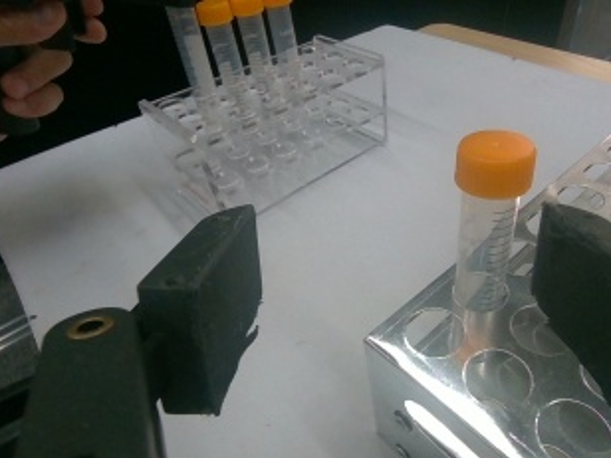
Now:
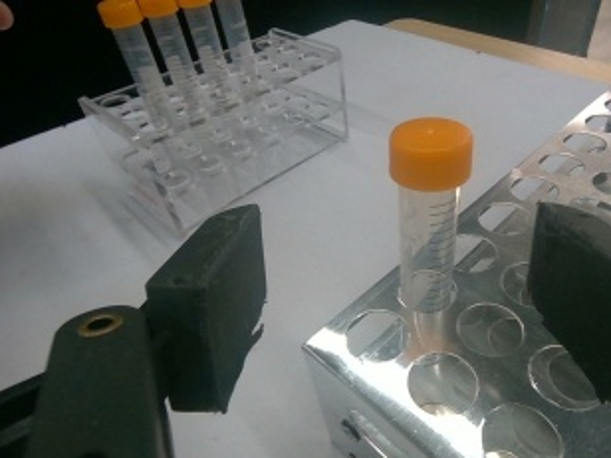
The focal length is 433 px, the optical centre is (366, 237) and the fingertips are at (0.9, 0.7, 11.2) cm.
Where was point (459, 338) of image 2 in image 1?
[512, 336]
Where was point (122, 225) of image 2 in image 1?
[173, 221]
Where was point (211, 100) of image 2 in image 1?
[260, 104]
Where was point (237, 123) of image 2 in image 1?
[280, 126]
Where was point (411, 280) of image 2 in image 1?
[466, 281]
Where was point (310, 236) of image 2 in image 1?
[352, 237]
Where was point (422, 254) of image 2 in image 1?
[478, 257]
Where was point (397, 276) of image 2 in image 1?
[452, 277]
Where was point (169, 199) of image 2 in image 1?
[220, 198]
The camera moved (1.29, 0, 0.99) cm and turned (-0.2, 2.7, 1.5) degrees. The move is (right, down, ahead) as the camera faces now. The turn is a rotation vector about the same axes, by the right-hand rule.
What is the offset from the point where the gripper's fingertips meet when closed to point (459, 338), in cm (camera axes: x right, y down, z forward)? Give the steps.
Match in image 1: (512, 336)
Lens distortion: small
Without the rotation = (512, 336) rotated by (0.2, -2.7, -1.5) degrees = (492, 329)
Shift in x = 492 - 459 = 33 px
Pixels from centre = 492 - 366 = 126 px
Depth = (focal length × move right - pixels from centre × move ahead) / shift = (433 × 1.29 - 126 × 0.99) / 33 = (558.57 - 124.74) / 33 = 433.83 / 33 = 13.1 cm
Right of the camera = (x - centre x) × depth / focal length = (459 - 366) × 13.1 / 433 = 2.8 cm
Down from the camera = (y - centre y) × depth / focal length = (338 - 237) × 13.1 / 433 = 3.1 cm
From the fingertips = (right, down, depth) - fingertips = (2.8, 3.1, 13.1) - (0.9, 0.7, 11.2) = (1.9, 2.4, 1.9) cm
If I closed now, would that point be between the fingertips? no
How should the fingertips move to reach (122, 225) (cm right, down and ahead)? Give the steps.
Match in image 1: (173, 221)
Lens distortion: small
Without the rotation = (173, 221) rotated by (0.2, -2.7, -1.5) degrees = (148, 225)
Shift in x = 148 - 122 = 26 px
Pixels from centre = 148 - 366 = -218 px
Depth = (focal length × move right - pixels from centre × move ahead) / shift = (433 × 1.29 - (-218) × 0.99) / 26 = (558.57 - (-215.82)) / 26 = 774.39 / 26 = 29.8 cm
Right of the camera ≈ -17.0 cm
Down from the camera ≈ -0.9 cm
From the fingertips = (right, down, depth) - fingertips = (-17.0, -0.9, 29.8) - (0.9, 0.7, 11.2) = (-17.9, -1.6, 18.6) cm
If I closed now, would that point be between the fingertips? no
